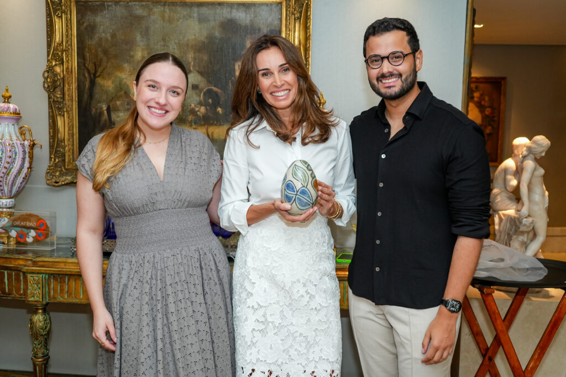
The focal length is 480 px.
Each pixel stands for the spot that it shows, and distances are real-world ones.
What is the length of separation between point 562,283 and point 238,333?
1.35m

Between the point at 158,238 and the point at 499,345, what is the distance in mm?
1648

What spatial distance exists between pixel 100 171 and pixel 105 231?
1115 millimetres

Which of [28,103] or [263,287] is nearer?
[263,287]

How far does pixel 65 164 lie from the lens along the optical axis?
2.83m

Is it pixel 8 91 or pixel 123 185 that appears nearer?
pixel 123 185

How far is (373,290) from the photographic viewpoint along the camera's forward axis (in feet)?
5.46

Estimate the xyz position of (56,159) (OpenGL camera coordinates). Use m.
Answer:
(-1.33, 0.17, -2.82)

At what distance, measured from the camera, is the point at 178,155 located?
1.73 metres

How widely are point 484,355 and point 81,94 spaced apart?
257 cm

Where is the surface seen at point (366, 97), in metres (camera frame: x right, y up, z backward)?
(0.48, 0.52, -2.75)

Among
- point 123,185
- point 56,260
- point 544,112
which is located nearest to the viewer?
point 123,185

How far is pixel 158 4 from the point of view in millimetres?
2693

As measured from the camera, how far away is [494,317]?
209cm

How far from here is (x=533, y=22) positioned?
5473 mm

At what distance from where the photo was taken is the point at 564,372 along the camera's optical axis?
264cm

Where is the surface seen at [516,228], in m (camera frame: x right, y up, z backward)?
(1.54, -0.26, -3.17)

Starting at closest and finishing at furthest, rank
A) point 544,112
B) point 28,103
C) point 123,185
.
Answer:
point 123,185 < point 28,103 < point 544,112

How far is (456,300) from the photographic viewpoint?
59.3 inches

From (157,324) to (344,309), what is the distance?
1.57 m

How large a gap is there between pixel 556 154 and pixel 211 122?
232 inches

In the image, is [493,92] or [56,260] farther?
[493,92]

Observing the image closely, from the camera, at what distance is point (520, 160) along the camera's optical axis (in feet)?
11.1
